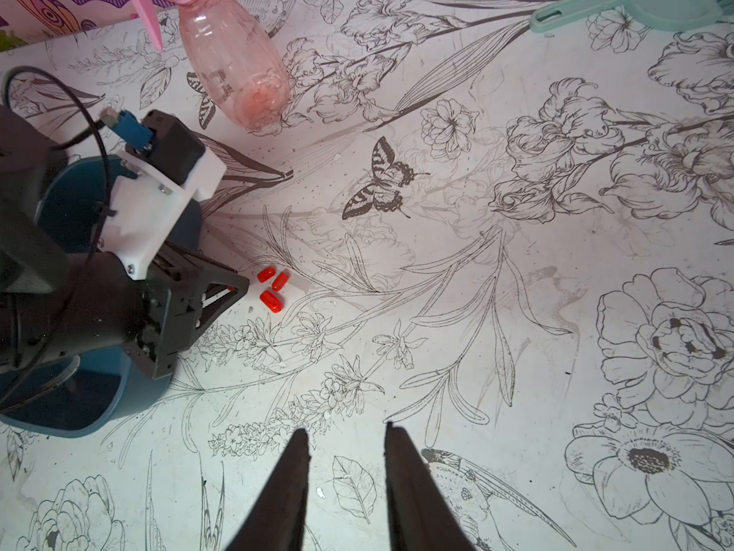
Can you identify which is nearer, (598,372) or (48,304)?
(48,304)

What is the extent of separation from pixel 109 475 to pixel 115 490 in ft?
0.049

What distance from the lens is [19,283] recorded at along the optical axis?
13.1 cm

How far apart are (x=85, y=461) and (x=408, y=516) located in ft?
1.312

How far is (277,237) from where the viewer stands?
1.044ft

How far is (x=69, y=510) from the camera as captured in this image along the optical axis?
293 mm

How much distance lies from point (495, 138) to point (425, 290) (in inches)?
5.92

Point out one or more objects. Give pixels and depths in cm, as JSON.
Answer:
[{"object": "teal storage box", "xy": [72, 410], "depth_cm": 28.2}]

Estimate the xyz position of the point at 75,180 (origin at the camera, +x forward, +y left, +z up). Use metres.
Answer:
(0.309, 0.312, 0.095)

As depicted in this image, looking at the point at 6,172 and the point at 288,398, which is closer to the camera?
the point at 6,172

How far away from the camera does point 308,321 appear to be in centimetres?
29.2

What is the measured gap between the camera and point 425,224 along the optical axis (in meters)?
0.293

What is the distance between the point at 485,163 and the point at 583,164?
79 mm

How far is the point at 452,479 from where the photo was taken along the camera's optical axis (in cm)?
24.4

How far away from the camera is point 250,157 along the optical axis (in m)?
0.347

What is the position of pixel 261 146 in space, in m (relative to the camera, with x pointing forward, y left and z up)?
(0.348, 0.122, 0.138)

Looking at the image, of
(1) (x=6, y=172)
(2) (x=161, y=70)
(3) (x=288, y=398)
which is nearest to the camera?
(1) (x=6, y=172)

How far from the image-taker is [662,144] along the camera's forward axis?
271mm
